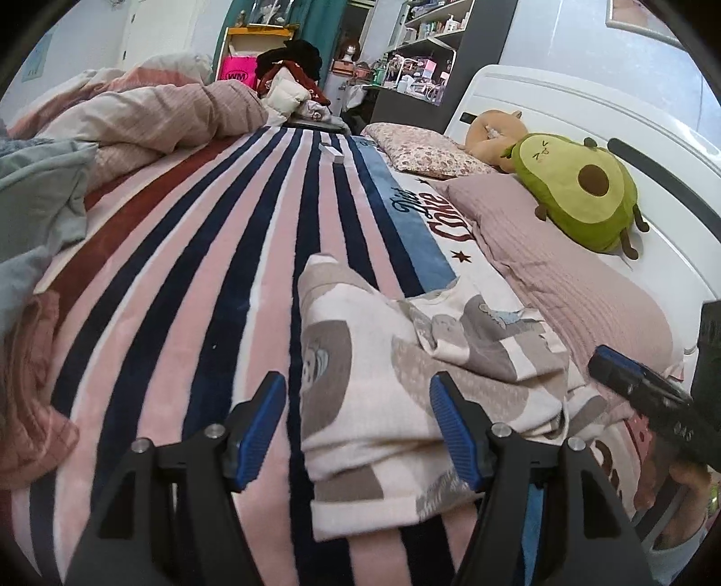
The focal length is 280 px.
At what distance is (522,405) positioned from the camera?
0.510 ft

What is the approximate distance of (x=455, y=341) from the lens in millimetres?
170

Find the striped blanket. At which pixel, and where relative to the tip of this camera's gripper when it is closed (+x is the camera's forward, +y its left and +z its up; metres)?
(180, 292), offset (0.102, 0.176, 0.046)

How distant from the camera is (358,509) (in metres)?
0.102

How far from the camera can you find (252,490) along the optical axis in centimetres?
13.2

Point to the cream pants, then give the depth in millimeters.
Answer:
[383, 361], 145 millimeters

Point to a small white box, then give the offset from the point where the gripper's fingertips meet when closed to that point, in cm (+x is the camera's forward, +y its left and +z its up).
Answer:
[330, 152], offset (57.8, 7.8, 46.8)

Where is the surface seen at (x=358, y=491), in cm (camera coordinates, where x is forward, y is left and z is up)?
(10.8, 0.0, -8.8)

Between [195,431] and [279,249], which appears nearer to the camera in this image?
[195,431]

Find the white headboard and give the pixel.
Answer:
(563, 103)

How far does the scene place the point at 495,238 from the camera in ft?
1.483

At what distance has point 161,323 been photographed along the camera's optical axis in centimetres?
20.0

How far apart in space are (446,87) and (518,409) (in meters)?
1.546

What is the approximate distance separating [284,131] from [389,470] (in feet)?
3.735

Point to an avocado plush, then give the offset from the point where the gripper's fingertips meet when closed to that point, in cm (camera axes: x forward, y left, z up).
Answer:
(582, 199), offset (30.1, -50.2, 26.8)

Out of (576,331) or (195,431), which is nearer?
(195,431)

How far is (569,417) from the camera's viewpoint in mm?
166

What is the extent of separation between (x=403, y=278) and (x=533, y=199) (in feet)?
1.529

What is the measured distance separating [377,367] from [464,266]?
325mm

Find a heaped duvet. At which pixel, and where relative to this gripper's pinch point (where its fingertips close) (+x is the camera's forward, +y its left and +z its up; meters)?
(158,121), offset (0.269, 0.456, 0.450)

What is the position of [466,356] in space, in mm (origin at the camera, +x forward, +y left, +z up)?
(163, -69, -34)

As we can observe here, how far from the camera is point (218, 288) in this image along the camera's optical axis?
252 mm
